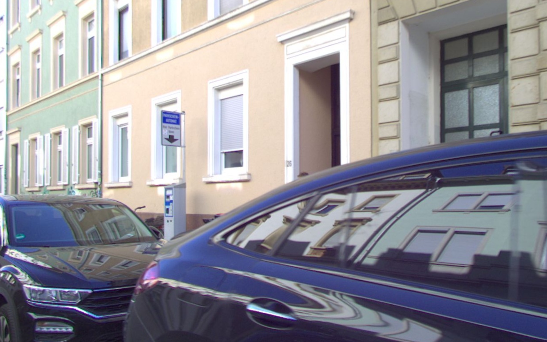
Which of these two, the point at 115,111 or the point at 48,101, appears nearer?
the point at 115,111

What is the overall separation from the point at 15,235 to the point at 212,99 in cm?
612

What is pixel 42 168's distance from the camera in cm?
1715

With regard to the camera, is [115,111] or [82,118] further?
[82,118]

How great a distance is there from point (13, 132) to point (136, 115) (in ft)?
34.0

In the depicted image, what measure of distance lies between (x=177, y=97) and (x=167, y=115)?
1.16 m

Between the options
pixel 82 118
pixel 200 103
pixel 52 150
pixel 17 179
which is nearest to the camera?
pixel 200 103

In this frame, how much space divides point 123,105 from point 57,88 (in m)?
5.71

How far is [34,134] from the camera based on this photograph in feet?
58.6

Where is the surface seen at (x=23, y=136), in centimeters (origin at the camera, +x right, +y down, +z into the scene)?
(-1028, -137, 1888)

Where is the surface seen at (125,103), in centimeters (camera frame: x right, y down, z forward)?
(-410, -181, 1261)

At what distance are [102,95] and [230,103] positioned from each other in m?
5.84

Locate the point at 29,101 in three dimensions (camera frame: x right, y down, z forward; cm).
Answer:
(-982, -271, 1850)

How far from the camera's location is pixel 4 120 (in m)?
21.0

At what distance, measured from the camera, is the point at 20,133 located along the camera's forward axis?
19.2 meters

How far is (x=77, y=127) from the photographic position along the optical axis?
14.9 m

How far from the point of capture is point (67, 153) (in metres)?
15.5

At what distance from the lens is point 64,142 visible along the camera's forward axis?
15.6 meters

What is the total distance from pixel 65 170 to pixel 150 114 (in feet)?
18.4

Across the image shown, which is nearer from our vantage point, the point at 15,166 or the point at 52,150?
the point at 52,150

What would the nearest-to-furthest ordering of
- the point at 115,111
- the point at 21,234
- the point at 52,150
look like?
the point at 21,234 → the point at 115,111 → the point at 52,150

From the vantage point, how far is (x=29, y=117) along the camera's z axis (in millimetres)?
18374

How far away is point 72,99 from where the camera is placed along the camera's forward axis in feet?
50.3
